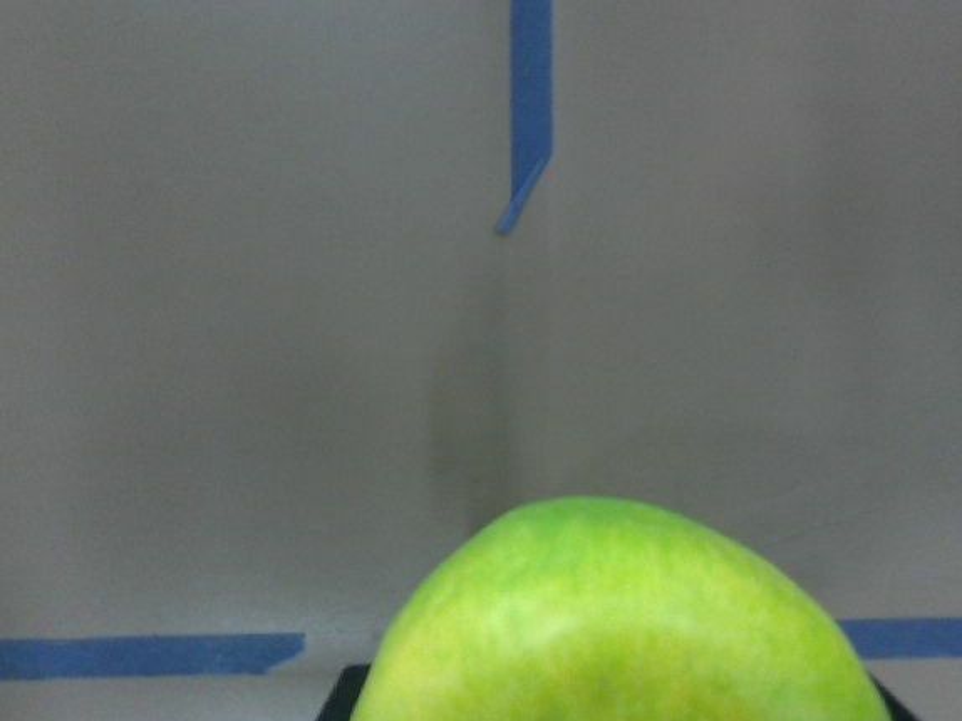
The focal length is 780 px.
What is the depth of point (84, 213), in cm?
18.8
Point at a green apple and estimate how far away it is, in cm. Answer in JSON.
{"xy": [600, 649], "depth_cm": 12.9}
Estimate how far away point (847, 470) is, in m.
0.19
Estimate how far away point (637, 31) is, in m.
0.19
